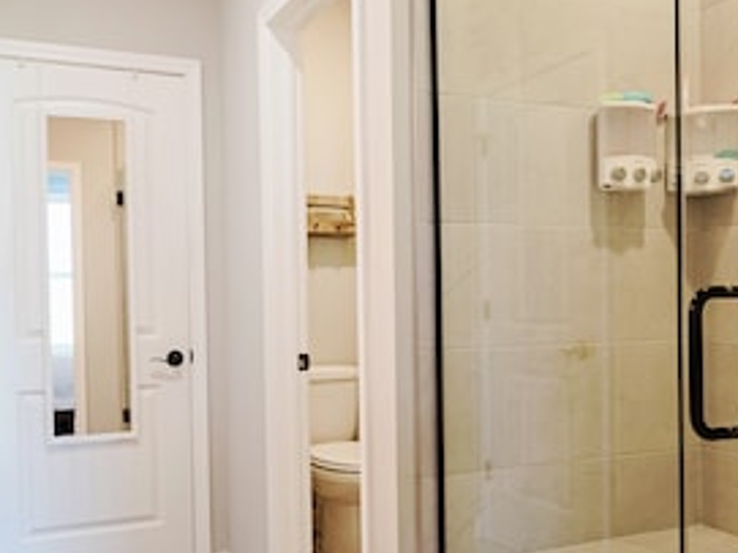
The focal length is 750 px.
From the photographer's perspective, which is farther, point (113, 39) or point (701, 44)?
point (113, 39)

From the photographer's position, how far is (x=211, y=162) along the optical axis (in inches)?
120

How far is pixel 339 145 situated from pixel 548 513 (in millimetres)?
2296

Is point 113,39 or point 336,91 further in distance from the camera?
point 336,91

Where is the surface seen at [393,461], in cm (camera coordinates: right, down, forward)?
(5, 46, 185)

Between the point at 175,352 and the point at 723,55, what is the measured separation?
2.15m

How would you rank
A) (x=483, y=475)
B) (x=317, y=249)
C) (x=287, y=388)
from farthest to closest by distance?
(x=317, y=249) → (x=287, y=388) → (x=483, y=475)

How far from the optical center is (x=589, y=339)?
6.58 feet

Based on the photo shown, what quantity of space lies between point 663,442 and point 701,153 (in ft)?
2.68

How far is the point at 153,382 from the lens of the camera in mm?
2960

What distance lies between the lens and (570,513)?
76.8 inches

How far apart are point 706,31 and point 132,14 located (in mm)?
2054

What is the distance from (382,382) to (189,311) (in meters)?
1.36

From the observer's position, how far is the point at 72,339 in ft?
9.34

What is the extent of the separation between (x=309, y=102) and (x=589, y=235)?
81.4 inches

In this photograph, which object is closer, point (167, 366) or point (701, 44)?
point (701, 44)

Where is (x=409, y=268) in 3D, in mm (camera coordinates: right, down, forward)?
(95, -18, 1888)

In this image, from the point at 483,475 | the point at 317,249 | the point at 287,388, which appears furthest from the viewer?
the point at 317,249

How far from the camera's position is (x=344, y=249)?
12.1 ft

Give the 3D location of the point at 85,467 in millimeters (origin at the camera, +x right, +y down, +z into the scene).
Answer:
(-1125, 753, 2840)

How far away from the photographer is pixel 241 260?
2.91m

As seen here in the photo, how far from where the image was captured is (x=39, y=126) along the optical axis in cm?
279

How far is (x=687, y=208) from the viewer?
2200 mm
